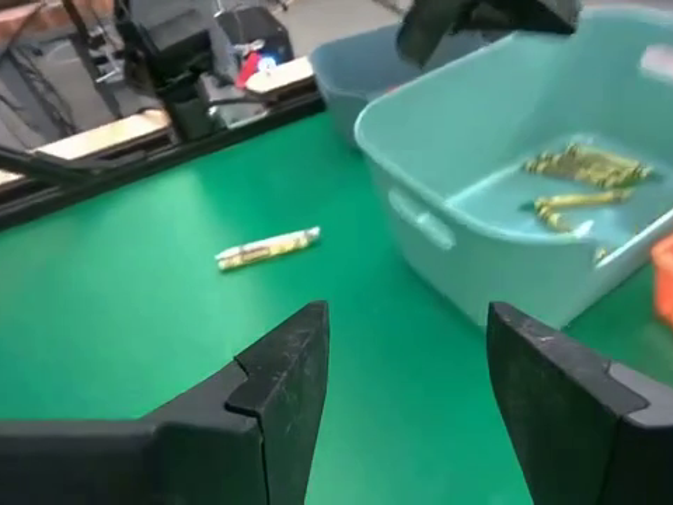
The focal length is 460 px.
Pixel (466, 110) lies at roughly 14 inches from the camera.
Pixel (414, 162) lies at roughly 14 inches from the camera.
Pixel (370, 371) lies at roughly 12 inches from the camera.
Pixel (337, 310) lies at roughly 14 inches from the camera.
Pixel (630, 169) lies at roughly 15 inches from the camera.
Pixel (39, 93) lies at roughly 56 inches from the camera.
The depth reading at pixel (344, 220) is 17 inches.
